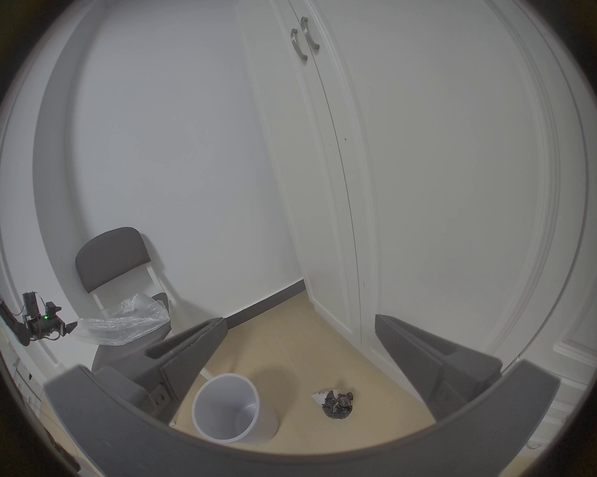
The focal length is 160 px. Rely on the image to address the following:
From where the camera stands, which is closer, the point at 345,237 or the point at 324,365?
the point at 345,237

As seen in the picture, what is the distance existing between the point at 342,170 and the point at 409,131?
0.161 meters

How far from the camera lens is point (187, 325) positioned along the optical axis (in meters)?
0.767

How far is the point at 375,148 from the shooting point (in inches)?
9.15

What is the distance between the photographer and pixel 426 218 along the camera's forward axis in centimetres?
20.3

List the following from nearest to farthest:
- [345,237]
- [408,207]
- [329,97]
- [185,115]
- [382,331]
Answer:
[382,331] → [408,207] → [329,97] → [345,237] → [185,115]

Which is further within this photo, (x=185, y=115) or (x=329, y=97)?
(x=185, y=115)

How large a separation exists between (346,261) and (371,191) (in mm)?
218

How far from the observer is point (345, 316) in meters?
0.563

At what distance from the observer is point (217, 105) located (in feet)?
2.010

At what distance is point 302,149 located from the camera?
408 millimetres

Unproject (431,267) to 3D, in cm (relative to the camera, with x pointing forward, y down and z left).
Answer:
(22.0, 4.6, -22.4)

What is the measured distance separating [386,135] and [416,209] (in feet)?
0.409

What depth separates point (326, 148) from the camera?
1.075ft

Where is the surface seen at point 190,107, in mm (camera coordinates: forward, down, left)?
(553, -655, 537)

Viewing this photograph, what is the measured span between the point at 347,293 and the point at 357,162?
385 mm

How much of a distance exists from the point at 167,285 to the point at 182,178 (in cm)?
56.0

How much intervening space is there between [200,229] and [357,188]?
0.743 m

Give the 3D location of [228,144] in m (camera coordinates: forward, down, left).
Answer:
(0.698, -0.479, 0.353)

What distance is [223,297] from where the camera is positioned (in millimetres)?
851

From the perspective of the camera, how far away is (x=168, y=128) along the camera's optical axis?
53.4 centimetres

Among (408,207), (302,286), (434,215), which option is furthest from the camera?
(302,286)

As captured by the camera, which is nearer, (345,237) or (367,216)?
(367,216)
